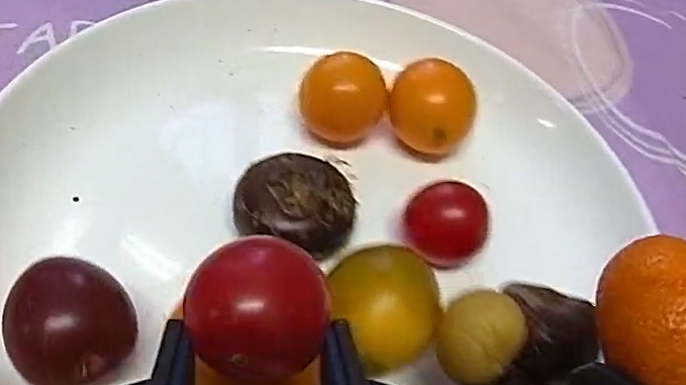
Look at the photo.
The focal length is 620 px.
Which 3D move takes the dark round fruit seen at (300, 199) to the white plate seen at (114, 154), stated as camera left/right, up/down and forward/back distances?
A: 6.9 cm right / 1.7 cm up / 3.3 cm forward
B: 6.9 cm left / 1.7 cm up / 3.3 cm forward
B: 6.9 cm left / 1.7 cm up / 3.3 cm forward
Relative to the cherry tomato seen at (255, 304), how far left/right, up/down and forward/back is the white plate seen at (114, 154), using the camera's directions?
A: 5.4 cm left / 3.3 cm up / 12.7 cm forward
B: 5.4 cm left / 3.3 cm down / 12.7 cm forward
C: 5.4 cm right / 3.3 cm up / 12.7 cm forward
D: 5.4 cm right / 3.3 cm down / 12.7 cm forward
A: 5.4 cm left / 3.3 cm up / 12.7 cm forward
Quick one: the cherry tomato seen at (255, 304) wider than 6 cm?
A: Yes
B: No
B: No
